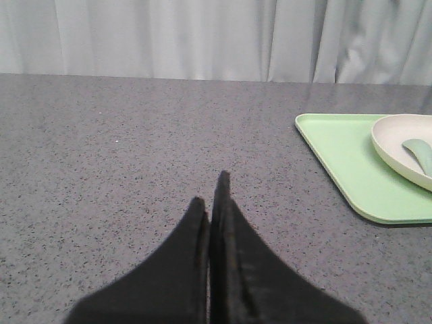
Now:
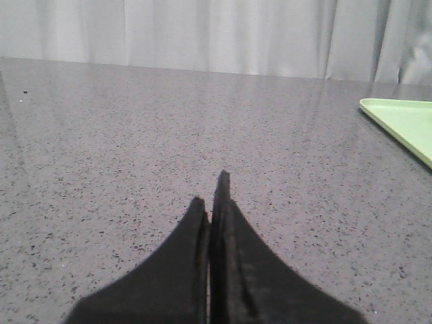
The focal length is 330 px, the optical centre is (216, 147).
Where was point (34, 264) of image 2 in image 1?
out of view
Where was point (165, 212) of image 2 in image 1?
hidden
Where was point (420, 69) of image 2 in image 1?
[354, 68]
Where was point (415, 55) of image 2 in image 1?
[349, 55]
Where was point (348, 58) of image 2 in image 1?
[288, 61]
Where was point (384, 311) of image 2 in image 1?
out of view
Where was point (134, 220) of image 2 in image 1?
hidden
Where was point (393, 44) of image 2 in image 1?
[329, 46]
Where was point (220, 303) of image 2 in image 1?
on the gripper
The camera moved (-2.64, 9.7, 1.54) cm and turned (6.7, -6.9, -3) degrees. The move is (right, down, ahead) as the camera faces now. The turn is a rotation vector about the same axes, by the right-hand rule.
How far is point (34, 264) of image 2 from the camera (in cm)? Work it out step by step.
Same point in image 1: out of view, so can't triangulate
Depth by eye: about 20.1 cm
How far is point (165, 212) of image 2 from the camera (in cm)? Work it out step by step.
Same point in image 1: hidden, so can't triangulate
Depth by eye: about 25.5 cm
